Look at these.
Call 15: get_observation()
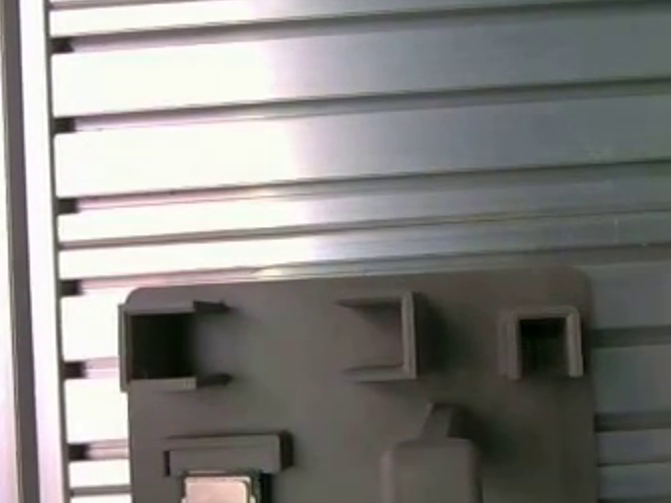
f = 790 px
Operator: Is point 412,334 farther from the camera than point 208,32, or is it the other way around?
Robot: Point 208,32
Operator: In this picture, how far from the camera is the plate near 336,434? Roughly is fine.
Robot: 0.37 m
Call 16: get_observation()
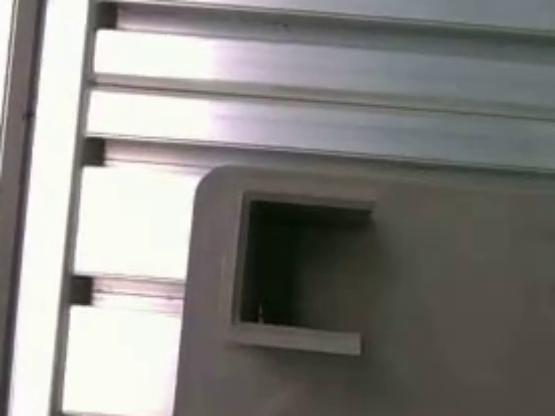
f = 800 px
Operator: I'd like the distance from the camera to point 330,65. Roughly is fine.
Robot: 0.23 m
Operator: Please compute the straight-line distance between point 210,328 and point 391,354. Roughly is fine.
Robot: 0.05 m
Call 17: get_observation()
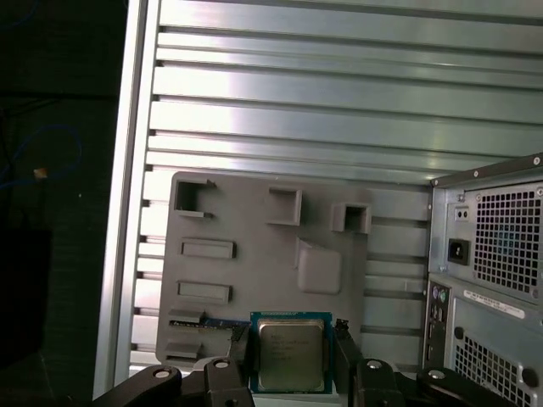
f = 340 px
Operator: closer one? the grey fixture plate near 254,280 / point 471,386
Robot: Point 471,386
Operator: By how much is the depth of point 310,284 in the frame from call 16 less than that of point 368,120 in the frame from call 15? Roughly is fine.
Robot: 0.17 m
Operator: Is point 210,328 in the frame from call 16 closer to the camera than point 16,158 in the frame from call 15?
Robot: Yes
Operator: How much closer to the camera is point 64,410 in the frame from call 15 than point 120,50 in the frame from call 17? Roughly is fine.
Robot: 0.85 m
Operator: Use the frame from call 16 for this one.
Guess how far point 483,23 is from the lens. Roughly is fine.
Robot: 0.23 m
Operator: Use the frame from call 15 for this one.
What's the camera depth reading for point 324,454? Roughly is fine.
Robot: 0.37 m
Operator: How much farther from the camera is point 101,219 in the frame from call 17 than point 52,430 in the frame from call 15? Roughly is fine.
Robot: 0.83 m
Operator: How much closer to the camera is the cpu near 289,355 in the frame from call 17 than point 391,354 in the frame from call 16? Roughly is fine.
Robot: 0.07 m
